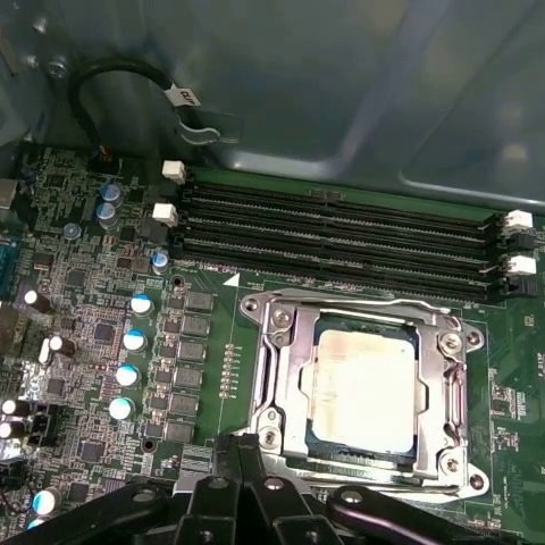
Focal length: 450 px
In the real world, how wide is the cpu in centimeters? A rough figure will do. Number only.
4
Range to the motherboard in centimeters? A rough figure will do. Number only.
19
